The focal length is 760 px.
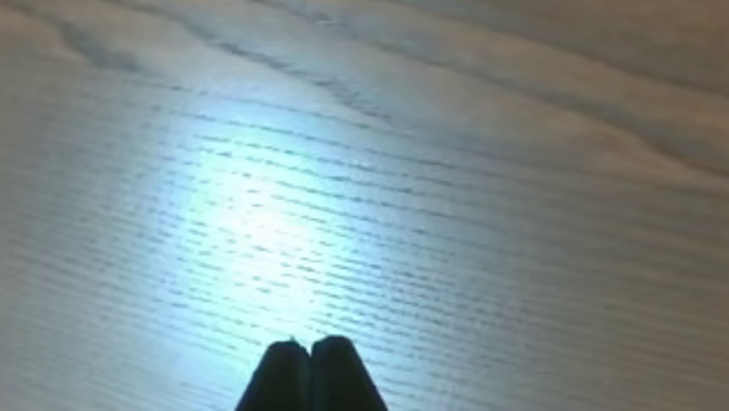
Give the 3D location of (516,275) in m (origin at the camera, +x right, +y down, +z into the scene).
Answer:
(0.045, 0.020, 0.233)

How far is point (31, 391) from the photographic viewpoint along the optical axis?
30.1 cm

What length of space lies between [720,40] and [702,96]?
1.5 centimetres

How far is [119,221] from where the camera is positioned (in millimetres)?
257

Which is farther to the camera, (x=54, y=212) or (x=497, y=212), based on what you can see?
(x=54, y=212)

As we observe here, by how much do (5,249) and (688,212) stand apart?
23.1cm

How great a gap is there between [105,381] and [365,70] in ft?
0.536

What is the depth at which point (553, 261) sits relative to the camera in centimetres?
22.9

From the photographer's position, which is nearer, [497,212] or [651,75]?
[651,75]

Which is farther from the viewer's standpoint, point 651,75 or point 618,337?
point 618,337

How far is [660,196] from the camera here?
214mm

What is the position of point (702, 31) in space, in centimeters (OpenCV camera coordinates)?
(8.5, -4.4, 19.3)

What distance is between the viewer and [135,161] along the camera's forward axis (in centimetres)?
24.6

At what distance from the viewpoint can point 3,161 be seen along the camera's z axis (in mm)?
258

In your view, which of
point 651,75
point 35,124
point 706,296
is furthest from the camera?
point 35,124

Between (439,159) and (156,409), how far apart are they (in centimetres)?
15.1

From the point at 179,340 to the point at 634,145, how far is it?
16.6 cm

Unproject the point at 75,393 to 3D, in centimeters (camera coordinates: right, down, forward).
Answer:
(-11.4, 7.3, 29.6)

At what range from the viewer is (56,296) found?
0.278 m

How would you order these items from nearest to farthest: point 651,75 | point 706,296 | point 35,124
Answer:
point 651,75 → point 706,296 → point 35,124

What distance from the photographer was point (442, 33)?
0.680 feet

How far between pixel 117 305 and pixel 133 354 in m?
0.021

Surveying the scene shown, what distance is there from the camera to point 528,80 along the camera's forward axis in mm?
208
